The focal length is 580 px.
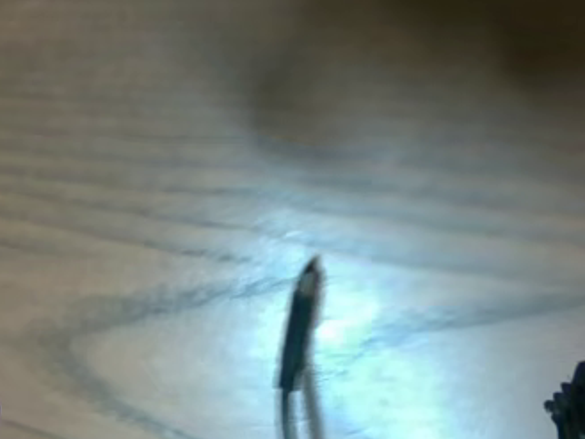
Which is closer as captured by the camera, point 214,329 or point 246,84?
point 246,84

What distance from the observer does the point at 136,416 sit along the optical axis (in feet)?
0.670

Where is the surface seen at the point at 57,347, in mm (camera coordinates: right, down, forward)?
(-86, 47, 204)

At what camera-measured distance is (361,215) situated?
169 mm

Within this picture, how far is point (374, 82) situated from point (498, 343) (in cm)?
8.3

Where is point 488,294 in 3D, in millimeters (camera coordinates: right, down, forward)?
(55, 21, 168)

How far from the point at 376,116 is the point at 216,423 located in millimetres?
117

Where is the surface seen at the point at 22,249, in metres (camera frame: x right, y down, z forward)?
(-0.095, 0.011, 0.197)

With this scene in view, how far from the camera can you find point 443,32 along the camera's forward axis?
6.05 inches

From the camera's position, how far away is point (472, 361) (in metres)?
0.174

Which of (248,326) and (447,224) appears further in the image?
(248,326)

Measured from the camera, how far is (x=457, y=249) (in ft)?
0.545

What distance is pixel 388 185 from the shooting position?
0.544 ft

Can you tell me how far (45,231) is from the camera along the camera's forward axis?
19.3cm

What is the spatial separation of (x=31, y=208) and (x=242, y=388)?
3.73 inches

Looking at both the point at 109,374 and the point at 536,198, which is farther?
the point at 109,374

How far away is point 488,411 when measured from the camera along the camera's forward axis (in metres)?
0.176

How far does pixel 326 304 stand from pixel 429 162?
0.053 metres

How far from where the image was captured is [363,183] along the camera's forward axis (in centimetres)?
16.7

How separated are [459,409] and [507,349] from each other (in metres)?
0.025

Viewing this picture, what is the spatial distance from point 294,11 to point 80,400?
0.509 ft
